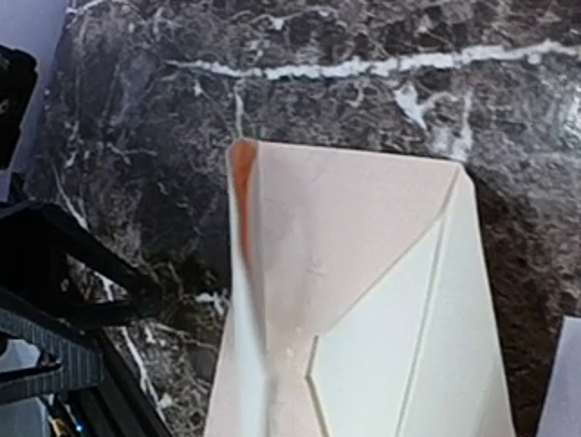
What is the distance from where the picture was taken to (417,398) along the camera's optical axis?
7.69 inches

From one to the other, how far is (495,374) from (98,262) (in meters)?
0.186

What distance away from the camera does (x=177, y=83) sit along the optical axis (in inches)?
13.80

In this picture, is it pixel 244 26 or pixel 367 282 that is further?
pixel 244 26

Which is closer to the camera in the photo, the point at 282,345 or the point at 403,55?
the point at 403,55

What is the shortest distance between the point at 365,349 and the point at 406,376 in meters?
0.021

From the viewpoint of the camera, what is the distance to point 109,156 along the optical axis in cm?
42.1

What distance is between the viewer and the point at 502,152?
7.20 inches

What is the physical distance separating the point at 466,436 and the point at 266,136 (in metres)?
0.159

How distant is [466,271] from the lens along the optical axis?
0.614 feet

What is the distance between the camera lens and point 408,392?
0.651ft

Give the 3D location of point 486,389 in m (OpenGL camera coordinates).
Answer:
(0.060, -0.051, -0.177)

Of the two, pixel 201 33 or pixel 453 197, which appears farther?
pixel 201 33

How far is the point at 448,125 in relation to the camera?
20.1 centimetres

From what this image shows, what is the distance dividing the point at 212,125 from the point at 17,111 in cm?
10.5

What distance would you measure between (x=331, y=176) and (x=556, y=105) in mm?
96

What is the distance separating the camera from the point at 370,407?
21.0cm

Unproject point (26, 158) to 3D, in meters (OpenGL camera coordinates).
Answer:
(-0.273, 0.065, -0.600)

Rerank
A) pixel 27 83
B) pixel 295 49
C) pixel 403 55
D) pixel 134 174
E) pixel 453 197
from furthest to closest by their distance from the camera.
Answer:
pixel 134 174, pixel 295 49, pixel 27 83, pixel 403 55, pixel 453 197

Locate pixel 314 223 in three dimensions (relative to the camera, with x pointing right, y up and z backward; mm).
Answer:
(10, -2, -244)

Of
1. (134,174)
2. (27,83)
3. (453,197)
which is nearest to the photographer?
(453,197)

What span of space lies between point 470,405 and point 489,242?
5.0 cm

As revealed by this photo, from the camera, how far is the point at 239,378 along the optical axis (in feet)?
0.882
